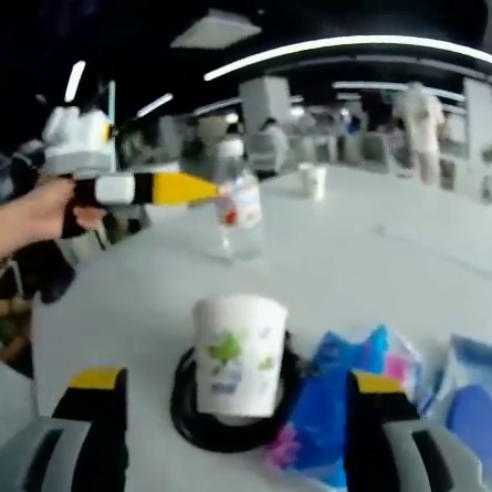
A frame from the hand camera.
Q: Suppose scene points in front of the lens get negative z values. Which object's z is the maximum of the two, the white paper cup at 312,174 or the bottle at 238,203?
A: the bottle
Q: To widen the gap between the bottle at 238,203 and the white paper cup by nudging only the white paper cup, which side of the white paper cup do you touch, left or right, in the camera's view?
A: left
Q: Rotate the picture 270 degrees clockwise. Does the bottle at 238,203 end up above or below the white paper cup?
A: below
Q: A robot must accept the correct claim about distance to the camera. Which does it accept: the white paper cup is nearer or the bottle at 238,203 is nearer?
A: the bottle is nearer
